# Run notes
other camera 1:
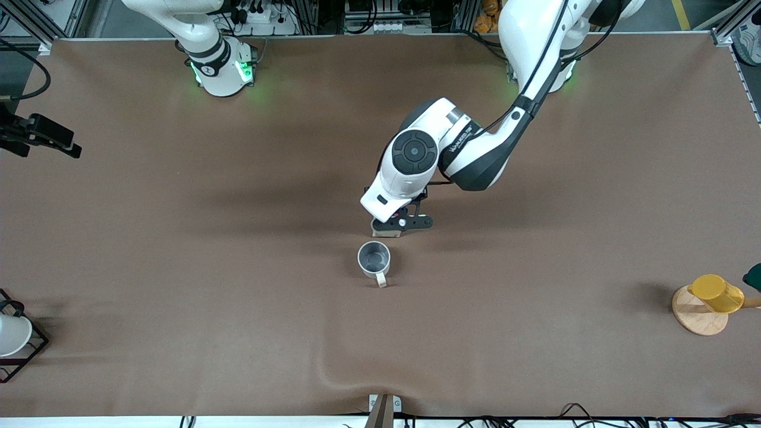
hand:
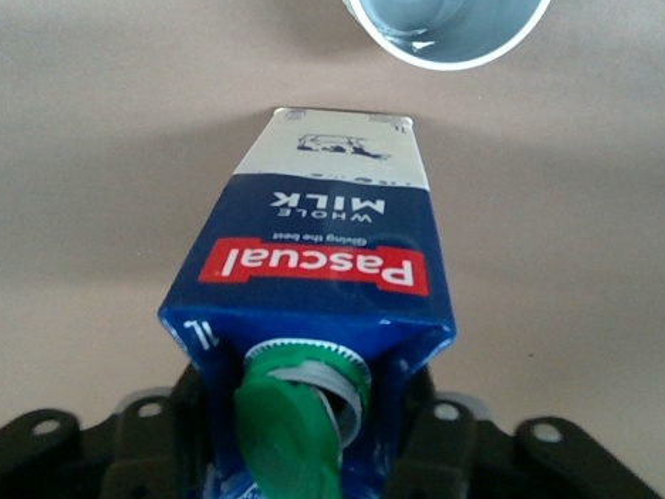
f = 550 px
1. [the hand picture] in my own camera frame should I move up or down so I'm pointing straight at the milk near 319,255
Up.
